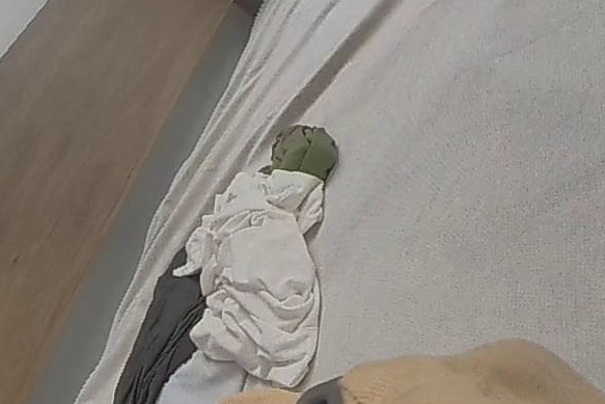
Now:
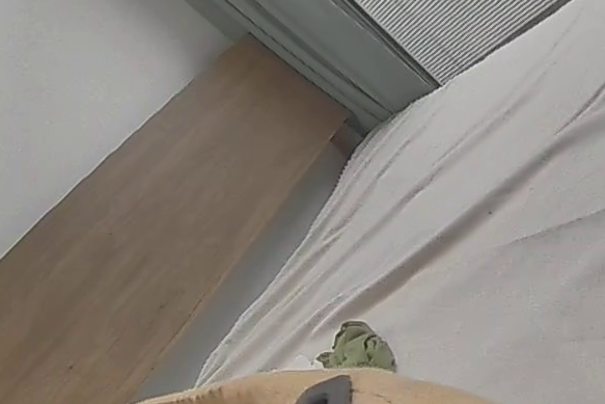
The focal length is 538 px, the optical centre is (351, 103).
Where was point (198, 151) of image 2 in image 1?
[104, 25]
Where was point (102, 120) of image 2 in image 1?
[0, 13]
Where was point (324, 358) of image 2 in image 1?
[265, 169]
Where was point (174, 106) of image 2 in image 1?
out of view
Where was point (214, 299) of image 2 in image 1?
[146, 168]
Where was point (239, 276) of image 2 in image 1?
[167, 143]
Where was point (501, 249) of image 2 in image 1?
[421, 15]
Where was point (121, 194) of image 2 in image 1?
[34, 79]
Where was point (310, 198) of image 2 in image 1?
[225, 59]
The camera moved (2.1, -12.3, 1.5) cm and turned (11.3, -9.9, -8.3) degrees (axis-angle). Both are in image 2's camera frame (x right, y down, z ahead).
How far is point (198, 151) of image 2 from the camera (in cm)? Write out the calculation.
Same point in image 1: (104, 25)
Lens distortion: too large to triangulate
Depth by eye ≈ 132.1 cm
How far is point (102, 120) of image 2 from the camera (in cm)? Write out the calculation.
Same point in image 1: (0, 13)
Lens distortion: too large to triangulate
Depth by eye ≈ 129.4 cm
